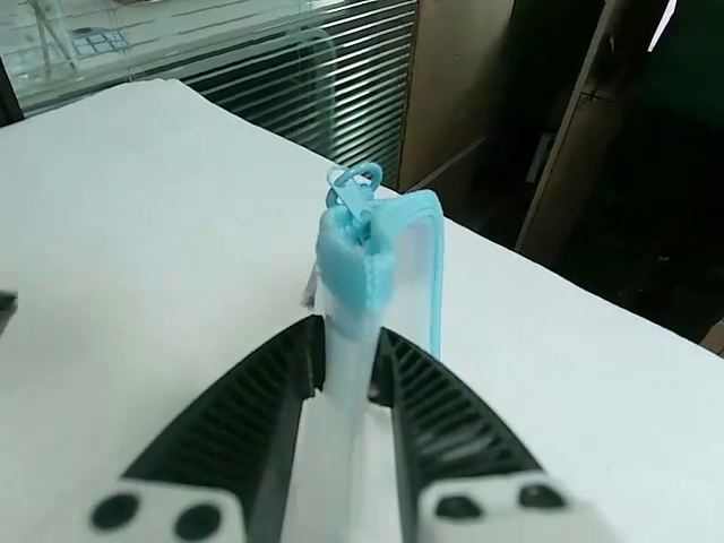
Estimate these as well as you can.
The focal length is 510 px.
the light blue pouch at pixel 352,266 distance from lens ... 14 centimeters
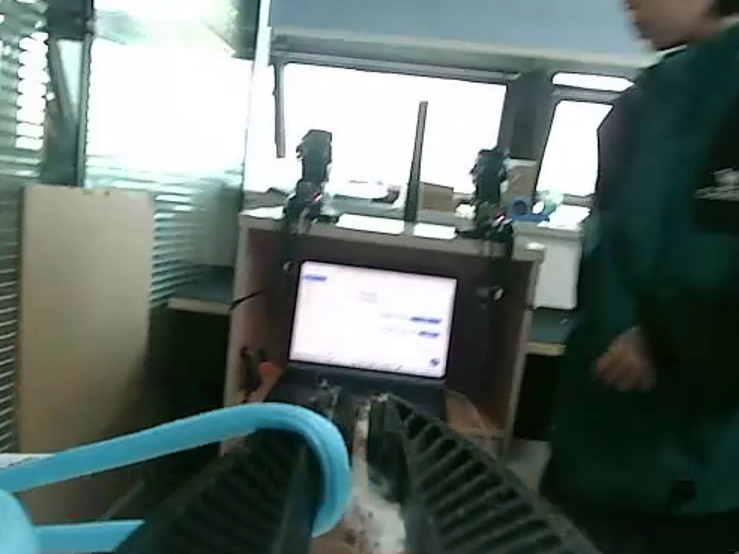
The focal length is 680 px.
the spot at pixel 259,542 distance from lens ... 9 centimeters
